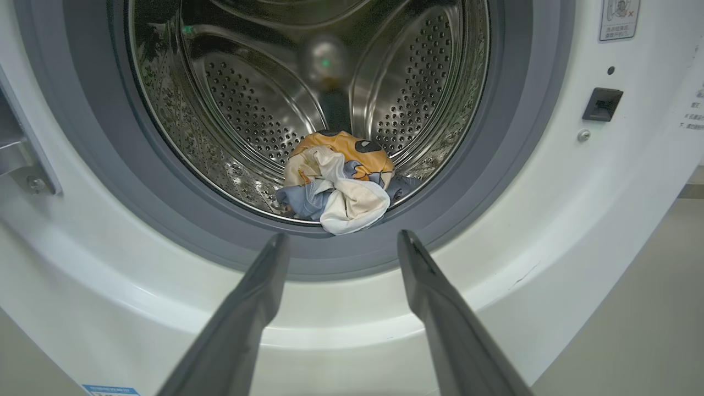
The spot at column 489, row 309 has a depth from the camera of 9.8 inches.
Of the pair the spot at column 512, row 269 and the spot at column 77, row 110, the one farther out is the spot at column 512, row 269.
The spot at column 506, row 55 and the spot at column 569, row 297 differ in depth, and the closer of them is the spot at column 506, row 55.
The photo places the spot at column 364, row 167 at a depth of 12.3 inches.
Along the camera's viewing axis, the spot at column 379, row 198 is 10.8 inches out.
